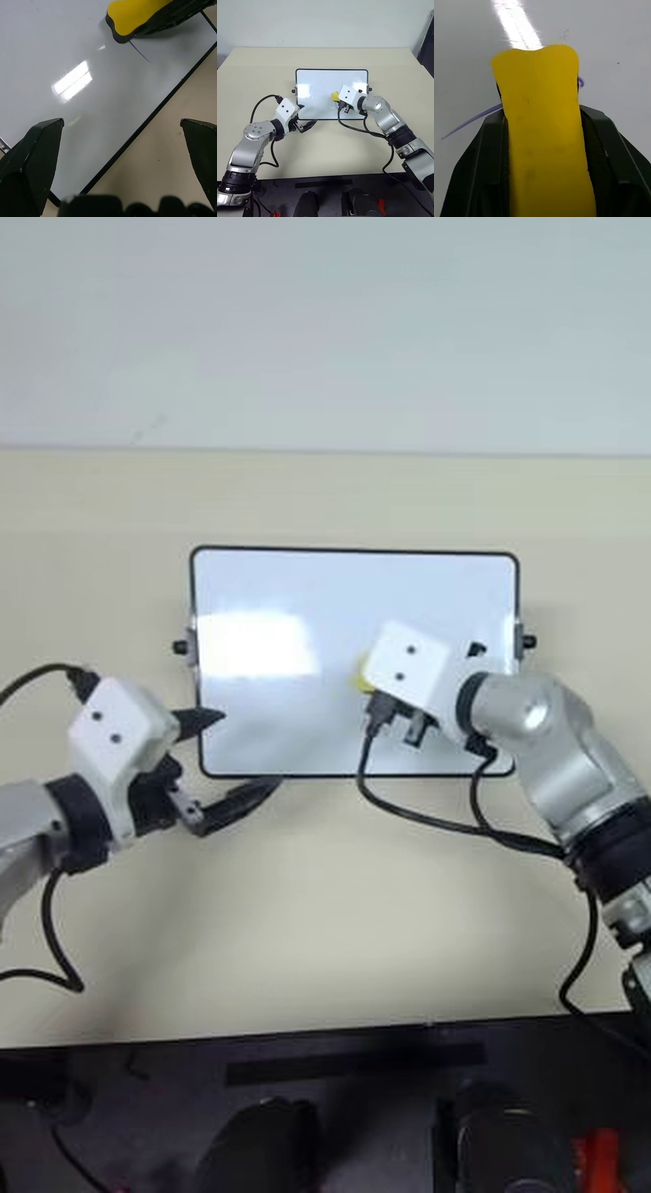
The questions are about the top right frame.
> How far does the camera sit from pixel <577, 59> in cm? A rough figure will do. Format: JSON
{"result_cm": 9}
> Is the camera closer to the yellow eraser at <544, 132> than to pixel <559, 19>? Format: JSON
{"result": true}
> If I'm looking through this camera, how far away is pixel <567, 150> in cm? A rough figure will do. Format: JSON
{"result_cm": 8}
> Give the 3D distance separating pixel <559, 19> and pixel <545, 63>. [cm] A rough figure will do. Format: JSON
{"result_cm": 5}
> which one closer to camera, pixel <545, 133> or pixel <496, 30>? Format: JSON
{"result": "pixel <545, 133>"}
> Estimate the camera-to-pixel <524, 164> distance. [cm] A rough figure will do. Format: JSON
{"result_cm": 7}
